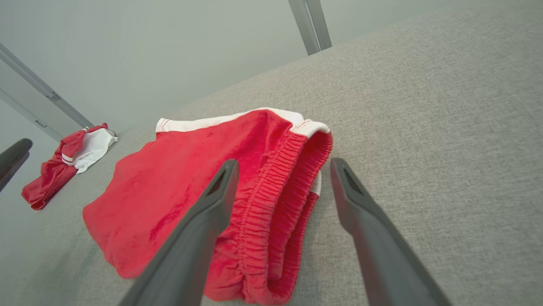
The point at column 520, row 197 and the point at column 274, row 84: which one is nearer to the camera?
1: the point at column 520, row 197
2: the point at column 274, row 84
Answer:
1
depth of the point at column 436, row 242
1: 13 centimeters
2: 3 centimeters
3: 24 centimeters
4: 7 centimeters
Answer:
1
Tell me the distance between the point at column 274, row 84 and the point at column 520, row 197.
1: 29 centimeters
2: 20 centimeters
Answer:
1
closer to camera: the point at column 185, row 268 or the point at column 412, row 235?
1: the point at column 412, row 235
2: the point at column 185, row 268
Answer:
2
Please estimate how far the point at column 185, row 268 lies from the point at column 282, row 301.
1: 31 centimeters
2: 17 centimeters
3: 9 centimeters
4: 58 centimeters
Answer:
3
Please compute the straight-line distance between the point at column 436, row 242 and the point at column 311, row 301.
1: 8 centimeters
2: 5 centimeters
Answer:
1
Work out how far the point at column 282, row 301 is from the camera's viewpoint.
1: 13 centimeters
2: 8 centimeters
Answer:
1
